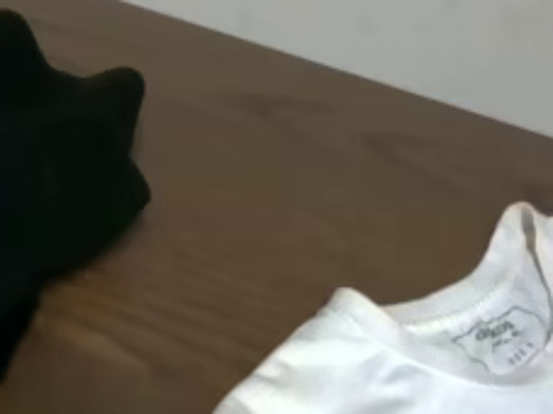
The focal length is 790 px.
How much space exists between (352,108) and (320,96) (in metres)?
0.024

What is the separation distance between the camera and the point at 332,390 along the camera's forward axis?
0.322 m

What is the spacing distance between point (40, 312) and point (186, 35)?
0.307m

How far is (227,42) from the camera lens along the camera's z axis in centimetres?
59.6

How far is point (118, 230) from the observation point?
371 mm

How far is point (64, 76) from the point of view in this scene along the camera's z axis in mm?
410

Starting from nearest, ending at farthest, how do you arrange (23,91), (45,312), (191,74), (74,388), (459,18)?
(74,388) < (45,312) < (23,91) < (191,74) < (459,18)

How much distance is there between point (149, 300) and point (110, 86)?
0.390 ft

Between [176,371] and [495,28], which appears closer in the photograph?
[176,371]

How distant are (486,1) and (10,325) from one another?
1.363 ft

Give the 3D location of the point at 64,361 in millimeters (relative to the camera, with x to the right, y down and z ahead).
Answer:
(-81, 59, 312)

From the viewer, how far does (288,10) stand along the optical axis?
591 millimetres

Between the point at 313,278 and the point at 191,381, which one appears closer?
the point at 191,381

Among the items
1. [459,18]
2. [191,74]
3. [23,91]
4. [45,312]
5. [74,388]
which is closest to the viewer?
[74,388]

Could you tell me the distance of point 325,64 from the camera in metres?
0.611

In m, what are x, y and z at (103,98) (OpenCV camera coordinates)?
(-0.085, -0.054, 0.395)

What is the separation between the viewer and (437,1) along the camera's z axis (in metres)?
0.575

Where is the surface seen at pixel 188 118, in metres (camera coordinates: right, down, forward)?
(-0.053, -0.055, 0.488)

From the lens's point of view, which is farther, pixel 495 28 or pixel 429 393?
pixel 495 28

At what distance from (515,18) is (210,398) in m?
0.394

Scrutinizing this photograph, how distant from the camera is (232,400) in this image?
0.305 m

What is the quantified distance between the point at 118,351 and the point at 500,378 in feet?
0.553

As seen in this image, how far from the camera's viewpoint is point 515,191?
0.527 metres
